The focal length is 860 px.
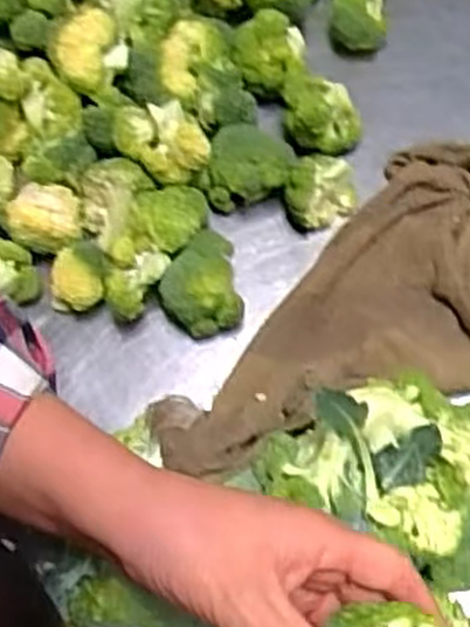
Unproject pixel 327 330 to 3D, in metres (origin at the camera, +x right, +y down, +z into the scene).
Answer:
(0.061, 0.011, 0.557)

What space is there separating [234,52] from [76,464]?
35.8 centimetres

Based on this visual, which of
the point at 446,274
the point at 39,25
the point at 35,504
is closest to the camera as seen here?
the point at 35,504

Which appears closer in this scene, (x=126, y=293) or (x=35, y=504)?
(x=35, y=504)

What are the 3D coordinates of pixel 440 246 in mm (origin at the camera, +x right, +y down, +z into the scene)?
(133, -43, 553)

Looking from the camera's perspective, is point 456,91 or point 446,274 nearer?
point 446,274

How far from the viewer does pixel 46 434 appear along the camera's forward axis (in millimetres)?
350

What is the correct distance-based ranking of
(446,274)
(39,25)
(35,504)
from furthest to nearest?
(39,25), (446,274), (35,504)

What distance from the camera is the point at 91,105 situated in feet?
1.901

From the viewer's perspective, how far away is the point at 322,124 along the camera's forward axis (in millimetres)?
573

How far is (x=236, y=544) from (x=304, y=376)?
239 millimetres

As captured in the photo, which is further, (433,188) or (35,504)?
(433,188)

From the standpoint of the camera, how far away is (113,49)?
58.6 centimetres

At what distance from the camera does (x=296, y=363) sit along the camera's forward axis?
54.4 cm

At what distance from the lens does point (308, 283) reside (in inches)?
21.83

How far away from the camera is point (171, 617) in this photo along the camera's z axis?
43.6 cm

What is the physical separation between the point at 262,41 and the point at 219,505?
367mm

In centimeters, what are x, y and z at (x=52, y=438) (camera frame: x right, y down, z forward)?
(-7.2, 5.0, 34.9)

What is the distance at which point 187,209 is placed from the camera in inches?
21.49

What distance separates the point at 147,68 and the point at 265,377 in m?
0.221

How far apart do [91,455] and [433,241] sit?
30.6 centimetres

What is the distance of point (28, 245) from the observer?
57.7 centimetres

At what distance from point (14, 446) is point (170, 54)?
0.330 metres
